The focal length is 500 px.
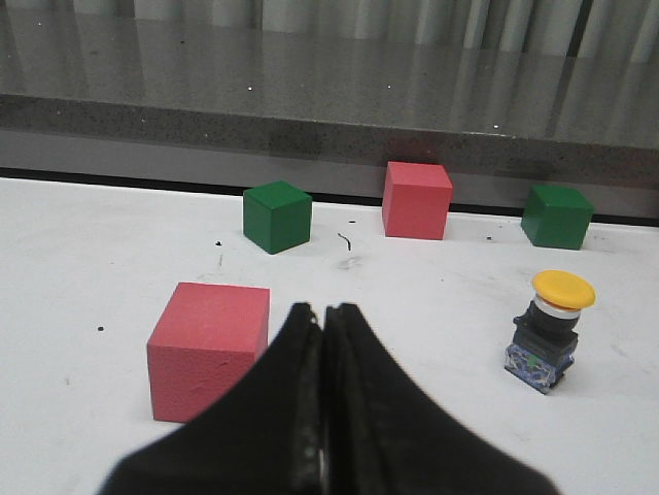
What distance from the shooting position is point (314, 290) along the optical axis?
1.412 ft

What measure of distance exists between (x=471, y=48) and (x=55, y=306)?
1.010 m

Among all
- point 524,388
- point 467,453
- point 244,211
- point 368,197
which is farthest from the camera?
point 368,197

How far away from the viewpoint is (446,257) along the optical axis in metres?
0.497

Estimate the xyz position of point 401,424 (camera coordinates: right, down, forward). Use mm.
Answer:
(10, 28, 70)

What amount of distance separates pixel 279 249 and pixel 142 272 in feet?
0.400

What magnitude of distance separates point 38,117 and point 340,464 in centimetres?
58.1

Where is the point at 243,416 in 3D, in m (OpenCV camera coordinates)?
(-0.012, 0.027, 0.070)

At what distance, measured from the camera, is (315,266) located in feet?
1.524

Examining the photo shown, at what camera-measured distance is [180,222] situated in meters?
0.519

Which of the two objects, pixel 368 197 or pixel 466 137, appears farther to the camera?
pixel 368 197

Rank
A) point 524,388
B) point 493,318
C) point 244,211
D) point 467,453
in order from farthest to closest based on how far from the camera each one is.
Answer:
point 244,211 > point 493,318 > point 524,388 > point 467,453

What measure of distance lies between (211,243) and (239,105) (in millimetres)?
174

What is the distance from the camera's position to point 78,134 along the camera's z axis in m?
0.558

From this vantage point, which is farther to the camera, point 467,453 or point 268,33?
point 268,33

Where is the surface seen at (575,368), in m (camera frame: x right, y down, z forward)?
(0.177, 0.104, 0.367)

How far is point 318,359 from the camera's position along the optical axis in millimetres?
106

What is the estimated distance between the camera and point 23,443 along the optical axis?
0.280 metres

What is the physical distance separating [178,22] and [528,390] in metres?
1.070

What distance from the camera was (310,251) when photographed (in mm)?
488

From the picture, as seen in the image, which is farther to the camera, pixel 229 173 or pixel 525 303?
pixel 229 173

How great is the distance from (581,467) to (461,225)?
300mm

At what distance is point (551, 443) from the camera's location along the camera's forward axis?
0.308 m
